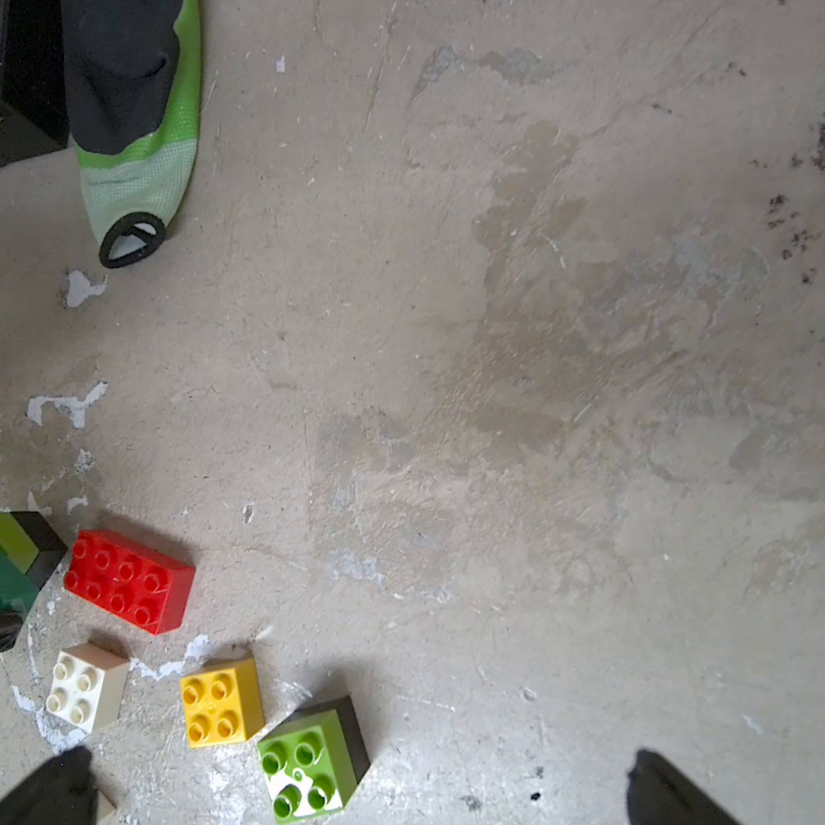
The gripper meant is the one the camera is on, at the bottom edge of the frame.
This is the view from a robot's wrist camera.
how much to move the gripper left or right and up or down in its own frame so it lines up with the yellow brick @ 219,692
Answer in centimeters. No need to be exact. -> Left by 6 cm / down by 12 cm.
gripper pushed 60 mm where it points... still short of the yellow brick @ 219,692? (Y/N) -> Y.
